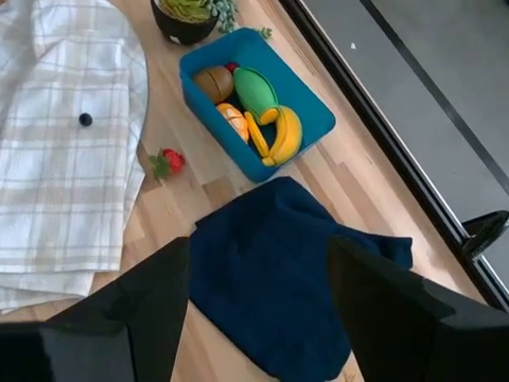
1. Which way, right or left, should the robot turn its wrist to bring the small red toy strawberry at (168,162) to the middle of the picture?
Left
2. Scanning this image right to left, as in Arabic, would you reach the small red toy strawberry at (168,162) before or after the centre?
After
